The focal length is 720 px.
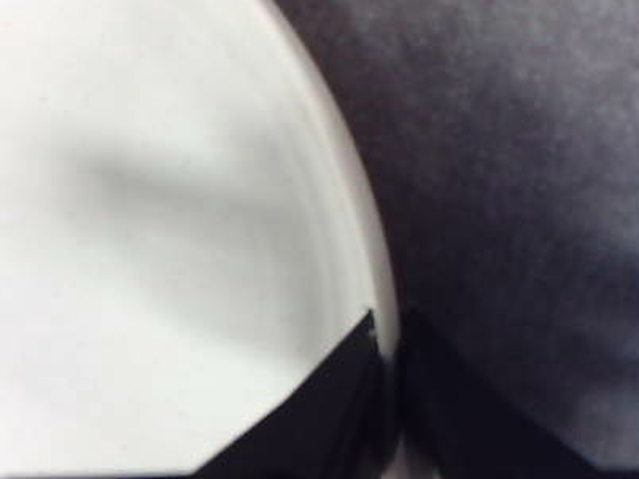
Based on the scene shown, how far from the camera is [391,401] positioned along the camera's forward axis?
121 mm

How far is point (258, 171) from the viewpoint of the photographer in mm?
142

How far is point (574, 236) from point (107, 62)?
3.87 inches

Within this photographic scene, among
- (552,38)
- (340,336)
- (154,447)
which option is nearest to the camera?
(552,38)

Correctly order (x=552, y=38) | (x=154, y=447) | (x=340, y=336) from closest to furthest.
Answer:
(x=552, y=38)
(x=340, y=336)
(x=154, y=447)

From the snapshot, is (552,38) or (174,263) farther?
(174,263)

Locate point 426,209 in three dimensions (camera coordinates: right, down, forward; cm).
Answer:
(2.1, -0.6, 13.9)

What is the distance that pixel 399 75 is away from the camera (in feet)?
0.439

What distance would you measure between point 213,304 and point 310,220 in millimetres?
30

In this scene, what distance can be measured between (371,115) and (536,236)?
39 mm

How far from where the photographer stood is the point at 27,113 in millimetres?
163

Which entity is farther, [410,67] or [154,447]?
[154,447]

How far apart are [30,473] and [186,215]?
8.1 cm

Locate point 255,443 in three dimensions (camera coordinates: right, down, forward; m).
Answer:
(-0.007, 0.024, 0.088)

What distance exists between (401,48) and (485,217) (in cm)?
3.5

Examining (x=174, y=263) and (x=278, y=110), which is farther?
(x=174, y=263)

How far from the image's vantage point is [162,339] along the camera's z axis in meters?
0.161

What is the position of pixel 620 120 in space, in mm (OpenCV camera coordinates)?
(50, -20, 115)

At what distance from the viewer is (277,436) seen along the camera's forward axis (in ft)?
0.293

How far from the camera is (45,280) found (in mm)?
172

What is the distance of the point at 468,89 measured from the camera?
0.128 metres

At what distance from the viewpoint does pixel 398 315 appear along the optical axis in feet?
0.414

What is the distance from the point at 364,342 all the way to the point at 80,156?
8.1cm
